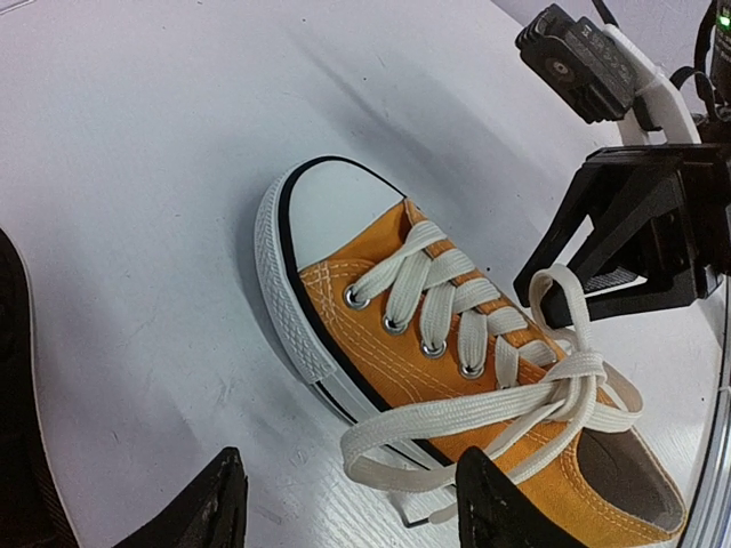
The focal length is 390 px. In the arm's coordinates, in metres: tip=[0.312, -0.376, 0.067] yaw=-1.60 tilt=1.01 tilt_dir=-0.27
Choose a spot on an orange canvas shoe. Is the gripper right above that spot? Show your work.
Orange canvas shoe: at (435, 368)
Where the gripper would land: (348, 463)
Gap right in the image ≈ 0.040 m
Gap up in the image ≈ 0.035 m
Image right, in the arm's axes = (cos(yaw), sin(yaw)) = (cos(-1.60), sin(-1.60)) = (-0.029, -1.000)
Image up, in the arm's axes = (-sin(yaw), cos(yaw)) = (1.000, -0.029)
Move = gap right × image right + gap up × image up = 0.040 × (-0.029, -1.000) + 0.035 × (1.000, -0.029) = (0.034, -0.041) m
Target = tip + move = (0.312, -0.376) + (0.034, -0.041) = (0.346, -0.417) m
Length of the move = √(0.034² + (-0.041)²) = 0.053 m
Lined up (within 0.02 m)? 0.053 ≥ 0.02, so no
